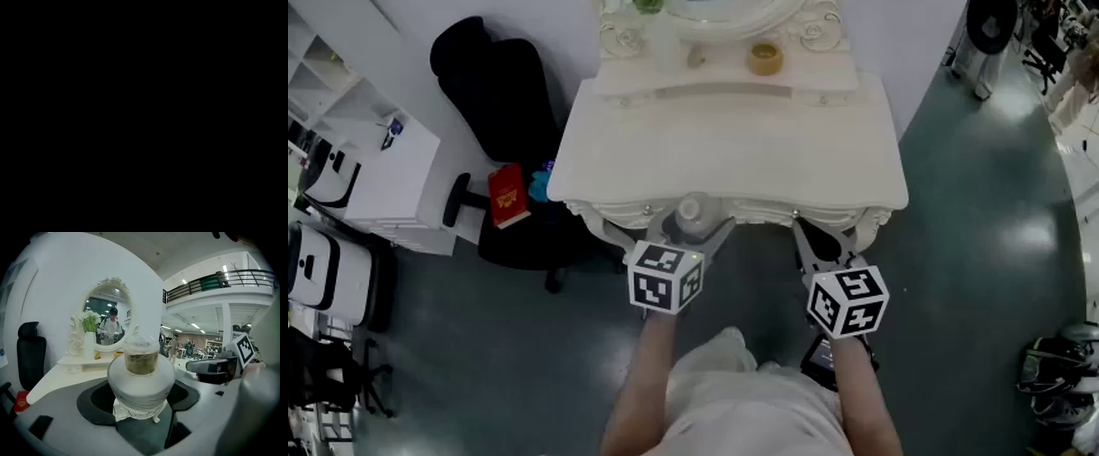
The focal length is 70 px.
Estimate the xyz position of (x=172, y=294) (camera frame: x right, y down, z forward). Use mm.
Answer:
(1598, -2480, 2658)

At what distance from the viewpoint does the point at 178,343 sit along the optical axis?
2.620 m

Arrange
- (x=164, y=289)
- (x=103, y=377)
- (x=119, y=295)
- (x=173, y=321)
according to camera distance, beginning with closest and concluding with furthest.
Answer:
(x=103, y=377) < (x=119, y=295) < (x=164, y=289) < (x=173, y=321)

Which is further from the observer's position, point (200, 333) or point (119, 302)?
point (200, 333)

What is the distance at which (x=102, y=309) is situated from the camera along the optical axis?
511 millimetres

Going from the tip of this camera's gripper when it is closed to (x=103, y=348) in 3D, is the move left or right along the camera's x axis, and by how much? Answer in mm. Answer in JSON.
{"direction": "left", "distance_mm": 317}

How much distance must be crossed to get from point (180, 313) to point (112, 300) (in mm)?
3537

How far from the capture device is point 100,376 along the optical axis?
40.0 cm

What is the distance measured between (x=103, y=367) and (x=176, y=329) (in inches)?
196.26

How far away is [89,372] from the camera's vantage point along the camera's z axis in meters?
0.402

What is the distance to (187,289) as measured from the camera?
76.74 inches

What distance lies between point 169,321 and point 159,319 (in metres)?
3.598

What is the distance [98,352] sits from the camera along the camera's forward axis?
500 millimetres

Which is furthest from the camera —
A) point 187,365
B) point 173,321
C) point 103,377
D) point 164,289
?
point 173,321

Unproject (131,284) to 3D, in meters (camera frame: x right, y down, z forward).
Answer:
(-0.089, -0.639, 0.563)

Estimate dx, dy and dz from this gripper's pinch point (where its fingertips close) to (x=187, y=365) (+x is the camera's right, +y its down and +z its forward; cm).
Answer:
(11.6, 0.4, 4.0)

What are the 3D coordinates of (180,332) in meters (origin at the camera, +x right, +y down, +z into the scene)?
(3.081, -0.875, 4.564)

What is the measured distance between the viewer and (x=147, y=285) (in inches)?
26.26

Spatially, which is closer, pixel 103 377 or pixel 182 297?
pixel 103 377

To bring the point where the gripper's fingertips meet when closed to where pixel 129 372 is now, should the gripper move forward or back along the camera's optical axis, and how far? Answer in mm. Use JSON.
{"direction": "back", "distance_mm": 30}

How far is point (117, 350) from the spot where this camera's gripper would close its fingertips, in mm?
530

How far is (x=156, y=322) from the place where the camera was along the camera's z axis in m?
0.833

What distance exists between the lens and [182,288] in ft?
6.855

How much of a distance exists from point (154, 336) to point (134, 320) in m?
0.337

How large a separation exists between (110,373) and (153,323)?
2.656 ft

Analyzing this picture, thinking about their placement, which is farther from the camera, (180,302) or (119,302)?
(180,302)

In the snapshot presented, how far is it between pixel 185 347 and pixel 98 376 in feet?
17.551
